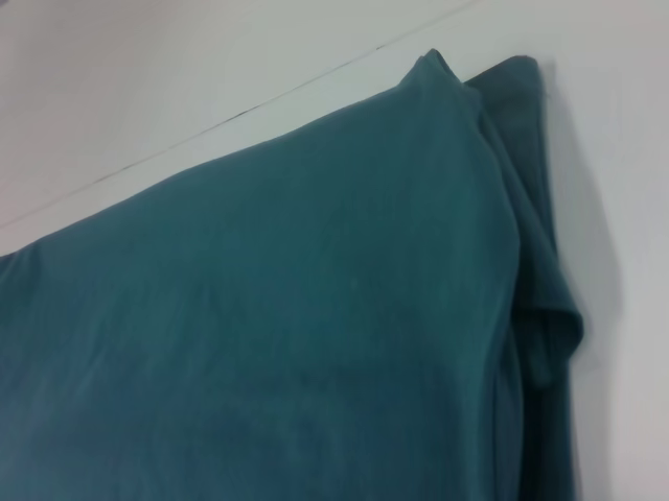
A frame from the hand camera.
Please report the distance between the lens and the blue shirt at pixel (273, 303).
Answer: 31.2 cm
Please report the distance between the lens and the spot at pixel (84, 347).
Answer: 38.6 cm
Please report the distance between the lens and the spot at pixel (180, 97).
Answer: 51.1 cm
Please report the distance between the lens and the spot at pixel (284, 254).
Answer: 32.5 cm
